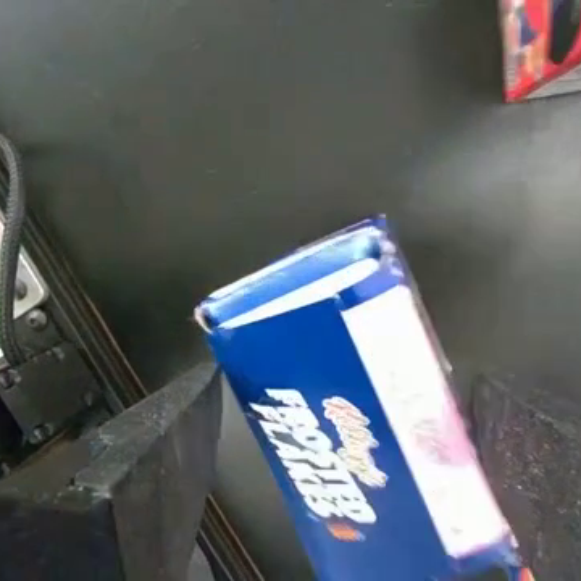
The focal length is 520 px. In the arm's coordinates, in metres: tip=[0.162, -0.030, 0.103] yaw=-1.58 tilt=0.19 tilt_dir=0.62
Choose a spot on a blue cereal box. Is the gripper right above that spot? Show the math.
Blue cereal box: pixel (321, 339)
Spot straight below the gripper: (348, 386)
Error right in the image ≈ -0.005 m
Error up in the image ≈ 0.013 m
Image right, in the arm's axes = (cos(yaw), sin(yaw)) = (cos(-1.58), sin(-1.58)) = (-0.009, -1.000)
Image up, in the arm's axes = (-sin(yaw), cos(yaw)) = (1.000, -0.009)
Move = error right × image right + error up × image up = -0.005 × (-0.009, -1.000) + 0.013 × (1.000, -0.009) = (0.013, 0.005) m
New position = tip + move = (0.162, -0.030) + (0.013, 0.005) = (0.175, -0.025) m
Distance to move = √(0.013² + 0.005²) = 0.014 m
Lined up (within 0.02 m)? 0.014 < 0.02, so yes
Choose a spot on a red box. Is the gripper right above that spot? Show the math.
Red box: pixel (580, 42)
Spot straight below the gripper: (348, 386)
Error right in the image ≈ 0.053 m
Error up in the image ≈ 0.074 m
Image right, in the arm's axes = (cos(yaw), sin(yaw)) = (cos(-1.58), sin(-1.58)) = (-0.009, -1.000)
Image up, in the arm's axes = (-sin(yaw), cos(yaw)) = (1.000, -0.009)
Move = error right × image right + error up × image up = 0.053 × (-0.009, -1.000) + 0.074 × (1.000, -0.009) = (0.074, -0.054) m
New position = tip + move = (0.162, -0.030) + (0.074, -0.054) = (0.236, -0.084) m
Distance to move = √(0.074² + (-0.054)²) = 0.092 m
Lined up (within 0.02 m)? 0.092 ≥ 0.02, so no
